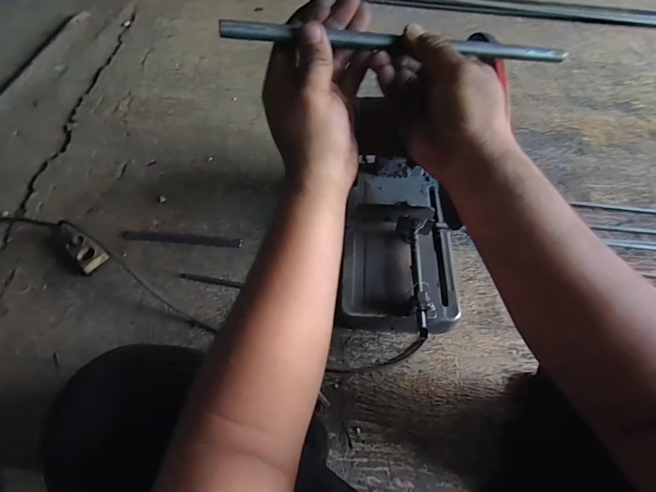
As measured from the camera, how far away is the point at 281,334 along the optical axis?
0.257 metres

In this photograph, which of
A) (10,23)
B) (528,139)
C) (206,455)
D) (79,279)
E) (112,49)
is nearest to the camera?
(206,455)

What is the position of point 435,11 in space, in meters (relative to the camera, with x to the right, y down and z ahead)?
(0.441, -0.962, 1.451)

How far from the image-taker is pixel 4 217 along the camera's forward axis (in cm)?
93.6

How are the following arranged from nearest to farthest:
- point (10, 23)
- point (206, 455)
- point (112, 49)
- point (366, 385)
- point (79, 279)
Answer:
point (206, 455)
point (366, 385)
point (79, 279)
point (112, 49)
point (10, 23)

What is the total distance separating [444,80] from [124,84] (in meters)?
1.358

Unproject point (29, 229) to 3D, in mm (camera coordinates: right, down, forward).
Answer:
(-770, -42, 912)

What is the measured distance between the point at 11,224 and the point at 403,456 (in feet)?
3.600

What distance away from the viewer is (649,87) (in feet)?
3.969

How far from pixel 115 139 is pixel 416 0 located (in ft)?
4.266

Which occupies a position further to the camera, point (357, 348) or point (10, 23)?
point (10, 23)

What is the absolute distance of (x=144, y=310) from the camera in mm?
805

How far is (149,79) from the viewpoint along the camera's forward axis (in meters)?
1.269

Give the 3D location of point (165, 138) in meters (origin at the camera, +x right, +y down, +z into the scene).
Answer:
(-0.513, -0.339, 1.111)

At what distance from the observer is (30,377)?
0.730 meters

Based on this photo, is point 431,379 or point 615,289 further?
point 431,379

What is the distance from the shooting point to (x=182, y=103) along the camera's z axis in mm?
1200

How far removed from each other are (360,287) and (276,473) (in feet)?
1.795

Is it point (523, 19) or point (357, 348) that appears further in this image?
point (523, 19)

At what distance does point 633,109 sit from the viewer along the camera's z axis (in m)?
1.156

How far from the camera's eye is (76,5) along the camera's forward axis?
5.212 ft

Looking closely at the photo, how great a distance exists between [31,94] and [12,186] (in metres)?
0.426

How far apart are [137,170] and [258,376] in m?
0.982
